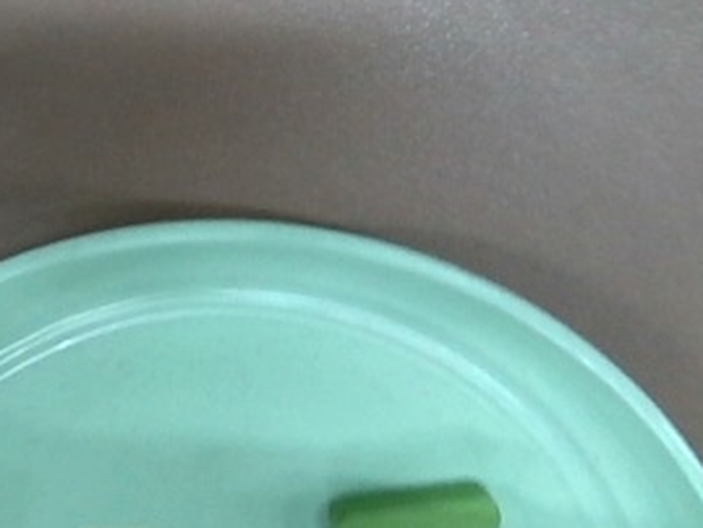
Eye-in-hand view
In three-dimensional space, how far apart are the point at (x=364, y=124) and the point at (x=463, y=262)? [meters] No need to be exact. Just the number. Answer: 0.03
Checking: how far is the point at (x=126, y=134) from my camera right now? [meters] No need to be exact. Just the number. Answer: 0.19
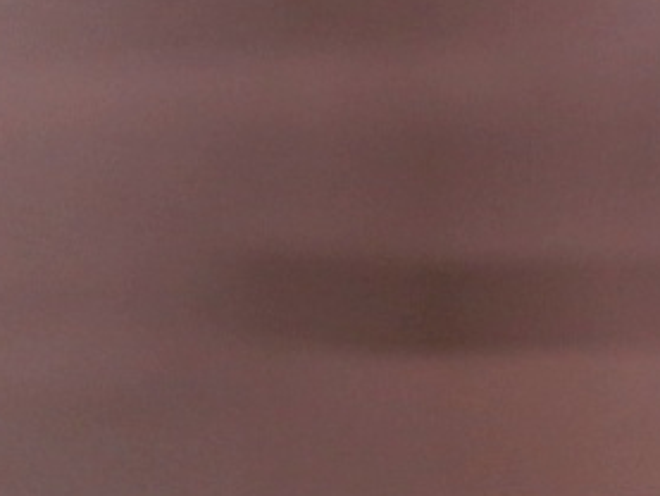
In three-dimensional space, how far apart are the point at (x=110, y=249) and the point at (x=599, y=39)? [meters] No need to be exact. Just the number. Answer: 0.17
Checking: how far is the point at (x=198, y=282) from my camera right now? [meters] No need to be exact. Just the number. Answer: 0.30
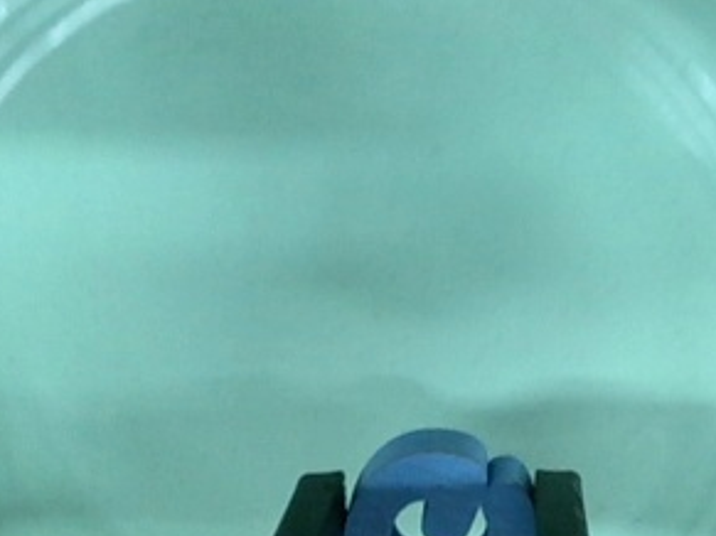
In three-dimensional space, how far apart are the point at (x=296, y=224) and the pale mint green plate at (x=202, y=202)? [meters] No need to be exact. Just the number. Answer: 0.02
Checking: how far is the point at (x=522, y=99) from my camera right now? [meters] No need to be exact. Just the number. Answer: 0.16
